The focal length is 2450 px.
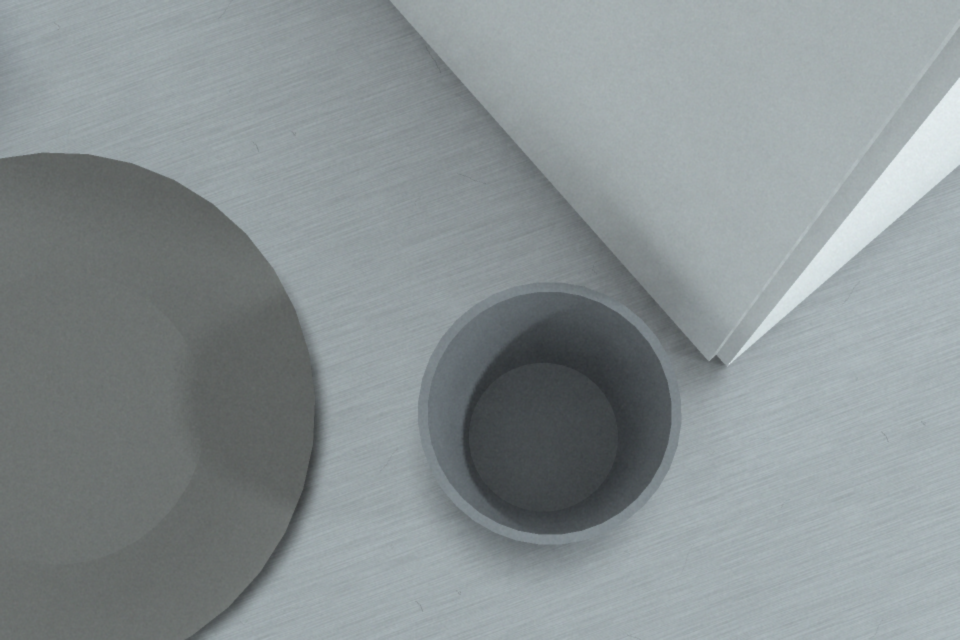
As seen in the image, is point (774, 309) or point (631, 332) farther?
point (631, 332)

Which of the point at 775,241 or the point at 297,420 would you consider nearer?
the point at 775,241

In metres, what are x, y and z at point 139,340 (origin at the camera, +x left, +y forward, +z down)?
(0.117, 0.840, 0.007)

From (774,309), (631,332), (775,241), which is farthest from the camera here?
(631,332)

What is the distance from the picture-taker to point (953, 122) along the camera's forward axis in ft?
1.818

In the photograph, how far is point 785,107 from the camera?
52.4 cm

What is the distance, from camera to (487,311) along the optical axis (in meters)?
0.761

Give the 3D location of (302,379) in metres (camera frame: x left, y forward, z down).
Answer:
(0.060, 0.821, 0.020)

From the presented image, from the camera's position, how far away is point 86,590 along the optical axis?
32.41 inches

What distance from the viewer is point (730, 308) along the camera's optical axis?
74.0 cm

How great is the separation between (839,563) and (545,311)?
0.469 feet

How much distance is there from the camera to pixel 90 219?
83.7 cm

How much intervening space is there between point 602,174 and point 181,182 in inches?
6.68

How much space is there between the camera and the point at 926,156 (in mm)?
600

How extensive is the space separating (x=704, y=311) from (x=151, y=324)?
194mm

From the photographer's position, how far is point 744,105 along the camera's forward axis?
0.552 m

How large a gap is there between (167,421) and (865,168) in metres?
0.374

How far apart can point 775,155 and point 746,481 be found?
0.956 feet

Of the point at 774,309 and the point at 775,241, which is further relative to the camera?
the point at 774,309

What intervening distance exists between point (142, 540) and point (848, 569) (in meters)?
0.240

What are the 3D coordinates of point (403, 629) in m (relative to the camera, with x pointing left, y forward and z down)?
(0.026, 0.830, 0.105)

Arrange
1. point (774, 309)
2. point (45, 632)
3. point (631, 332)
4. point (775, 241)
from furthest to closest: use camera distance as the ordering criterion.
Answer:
point (45, 632)
point (631, 332)
point (774, 309)
point (775, 241)

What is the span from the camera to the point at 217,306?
83.4cm
